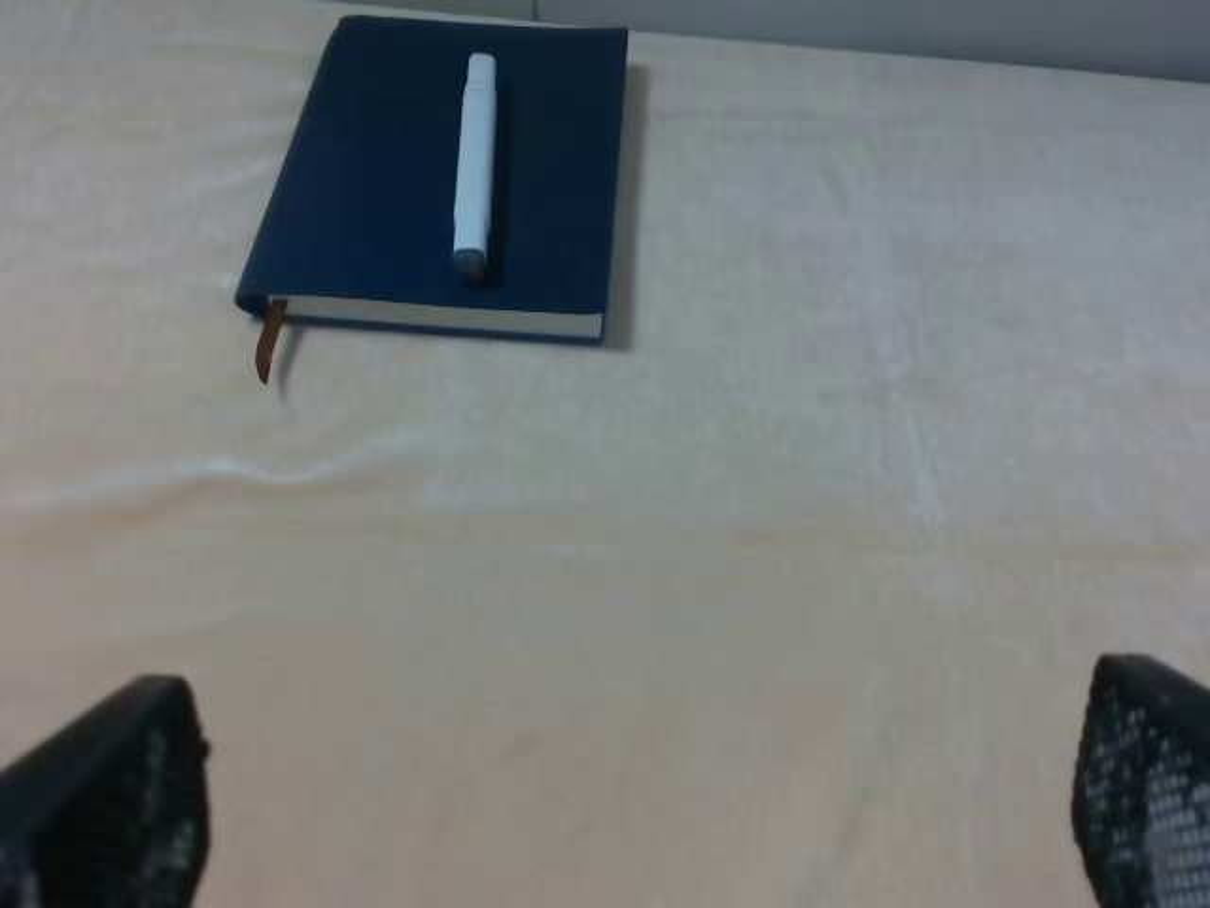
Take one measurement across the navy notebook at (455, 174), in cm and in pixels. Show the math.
Physical size ≈ 15.5 cm
Endpoints: (284, 163), (615, 186)
Size in pixels = √((615 - 284)² + (186 - 163)²) = 332 px
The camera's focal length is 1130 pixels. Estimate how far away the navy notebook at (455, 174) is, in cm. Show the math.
Depth = focal length · physical size / size in pixels = 1130 · 15.5 / 332 = 52.8 cm
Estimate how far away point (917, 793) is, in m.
0.377
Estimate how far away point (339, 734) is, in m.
0.383
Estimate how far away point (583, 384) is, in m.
0.482
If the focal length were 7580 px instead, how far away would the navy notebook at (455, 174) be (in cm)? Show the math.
Depth = focal length · physical size / size in pixels = 7580 · 15.5 / 332 = 353.9 cm
